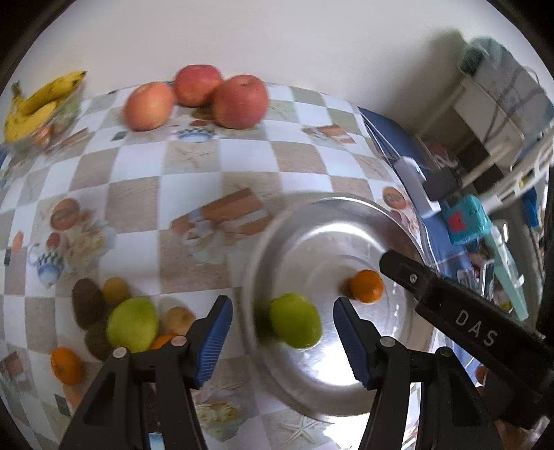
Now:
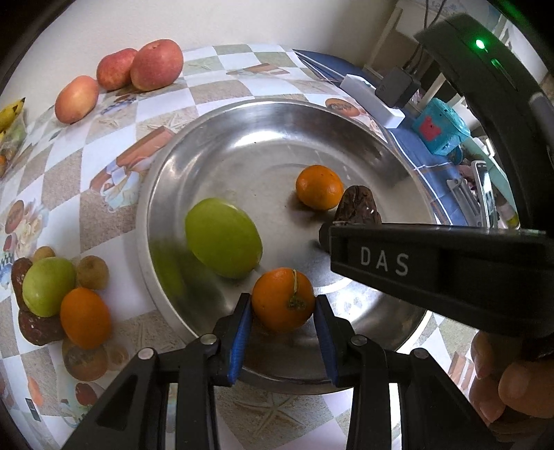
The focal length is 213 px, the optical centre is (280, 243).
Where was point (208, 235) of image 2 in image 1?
[298, 323]
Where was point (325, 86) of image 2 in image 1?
[383, 167]
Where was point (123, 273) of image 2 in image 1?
hidden
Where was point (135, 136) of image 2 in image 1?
[220, 189]
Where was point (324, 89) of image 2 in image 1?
[382, 173]
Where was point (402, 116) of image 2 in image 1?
[438, 209]
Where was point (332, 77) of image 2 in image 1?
[389, 152]
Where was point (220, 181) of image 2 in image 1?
[297, 264]
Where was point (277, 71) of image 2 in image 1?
[345, 139]
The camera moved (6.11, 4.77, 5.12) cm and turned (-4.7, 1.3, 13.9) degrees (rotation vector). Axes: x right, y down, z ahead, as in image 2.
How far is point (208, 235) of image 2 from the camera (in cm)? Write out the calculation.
Same point in image 1: (298, 323)
Lens distortion: small
With the camera's turn undone = (298, 323) rotated by (4.7, -1.3, -13.9) degrees = (309, 298)
Shift in x = 309 - 208 = 101 px
Pixels from centre = 309 - 280 = 29 px
Depth = (focal length * move right - pixels from centre * move ahead) / shift = (213 * 6.11 - 29 * 5.12) / 101 = (1301.43 - 148.48) / 101 = 1152.95 / 101 = 11.4 cm
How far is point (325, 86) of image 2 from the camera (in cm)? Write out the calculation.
Same point in image 1: (383, 167)
Lens distortion: too large to triangulate
Depth by eye ≈ 25.1 cm
